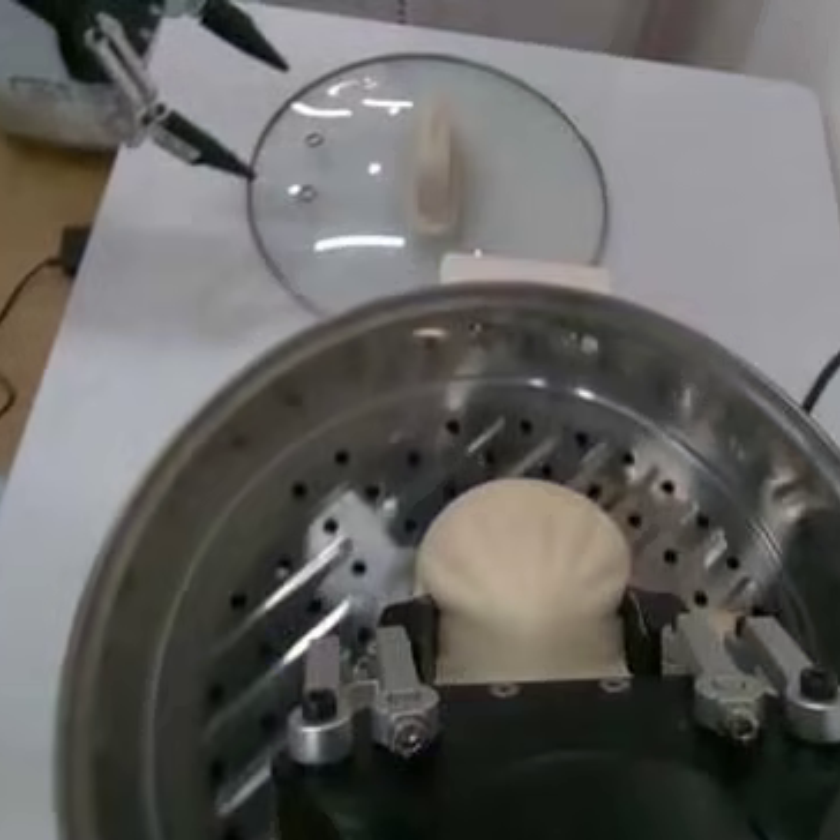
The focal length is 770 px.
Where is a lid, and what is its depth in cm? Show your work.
Pixel: (345, 162)
Opposite edges: (251, 204), (584, 141)
Size in the image = sqrt((584 - 251)**2 + (204 - 141)**2) = 339 px
Actual size ~ 26.2 cm
Depth = focal length * actual size / size in the image = 770 * 26.2 / 339 = 59.5 cm
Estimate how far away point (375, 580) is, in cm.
32.2
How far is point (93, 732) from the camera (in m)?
0.23
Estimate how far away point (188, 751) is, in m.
0.28
